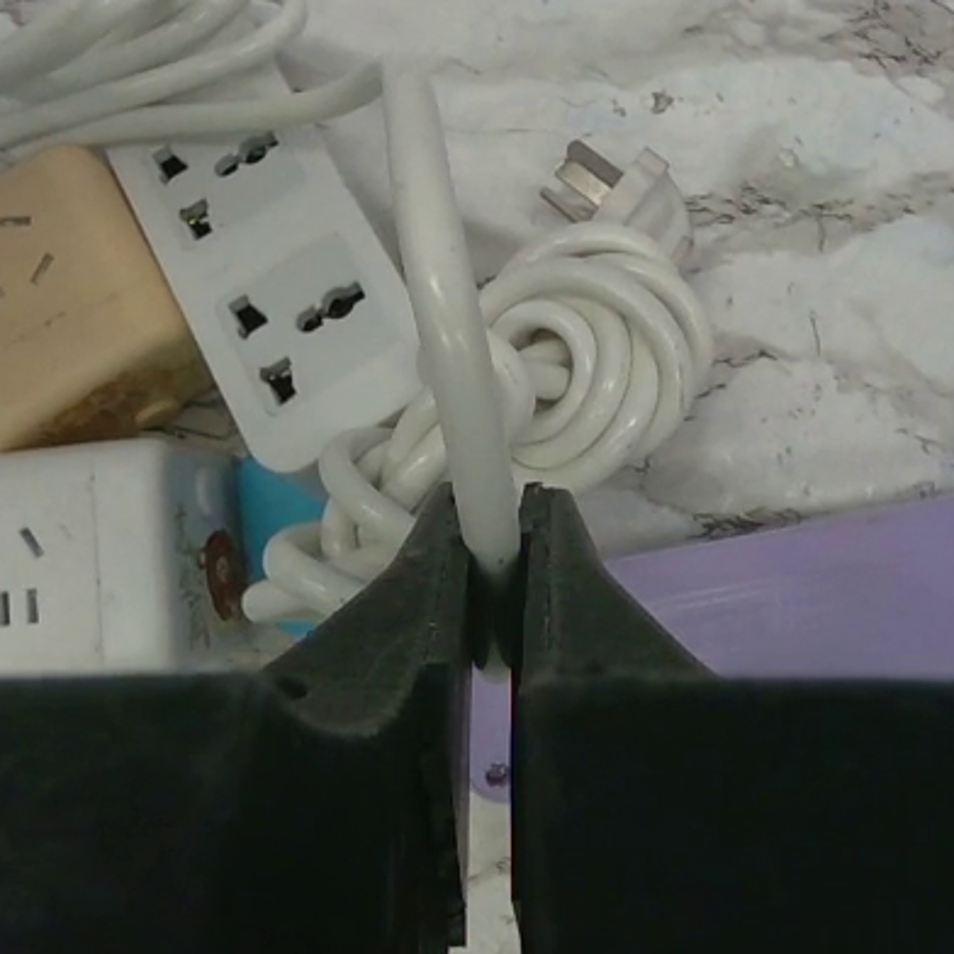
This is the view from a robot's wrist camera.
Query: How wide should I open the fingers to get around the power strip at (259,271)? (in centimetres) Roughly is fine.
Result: roughly 5 centimetres
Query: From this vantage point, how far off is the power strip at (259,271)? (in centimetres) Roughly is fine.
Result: roughly 22 centimetres
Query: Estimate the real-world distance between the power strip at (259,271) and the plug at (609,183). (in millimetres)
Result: roughly 104 millimetres
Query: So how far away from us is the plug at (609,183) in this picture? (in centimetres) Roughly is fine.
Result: roughly 28 centimetres
